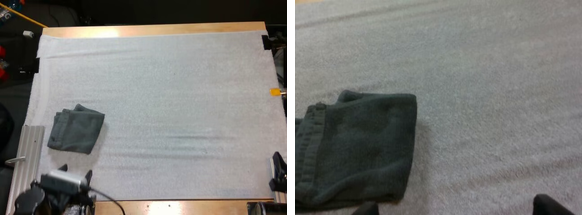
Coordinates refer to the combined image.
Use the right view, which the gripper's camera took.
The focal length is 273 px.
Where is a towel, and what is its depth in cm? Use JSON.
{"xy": [353, 147], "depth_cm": 33.8}
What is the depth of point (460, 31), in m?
0.523
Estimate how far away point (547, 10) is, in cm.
56.6
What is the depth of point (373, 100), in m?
0.380
